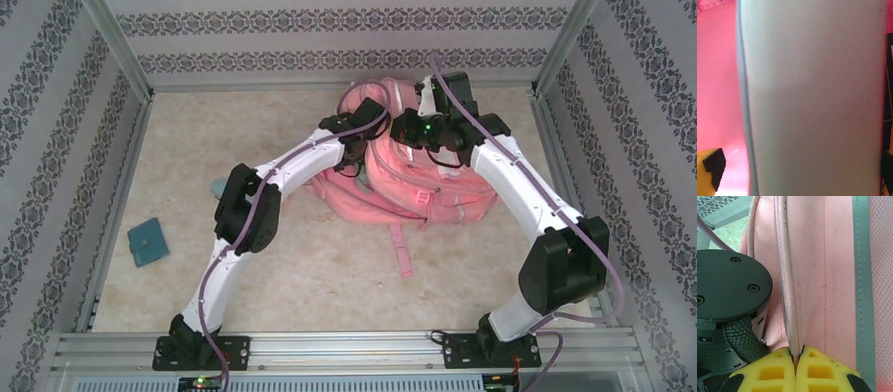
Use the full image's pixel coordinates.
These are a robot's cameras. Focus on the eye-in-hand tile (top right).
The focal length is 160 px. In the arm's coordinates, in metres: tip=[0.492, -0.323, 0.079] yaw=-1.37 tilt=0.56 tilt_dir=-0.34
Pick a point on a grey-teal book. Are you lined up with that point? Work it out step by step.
Grey-teal book: pixel (812, 94)
Where the gripper would land: (802, 158)
Error right in the picture: about 0.000 m
Error up in the picture: about 0.037 m
Picture right, in the arm's axes = (cos(yaw), sin(yaw)) = (cos(-1.37), sin(-1.37)) = (0.199, -0.980)
Picture up, in the arm's axes = (-sin(yaw), cos(yaw)) = (0.980, 0.199)
Move = error right * picture right + error up * picture up = 0.000 * (0.199, -0.980) + 0.037 * (0.980, 0.199) = (0.036, 0.007) m
New position = tip + move = (0.492, -0.323) + (0.036, 0.007) = (0.528, -0.316) m
Distance to move = sqrt(0.036^2 + 0.007^2) = 0.037 m
Lined up (within 0.02 m)? 0.037 >= 0.02, so no
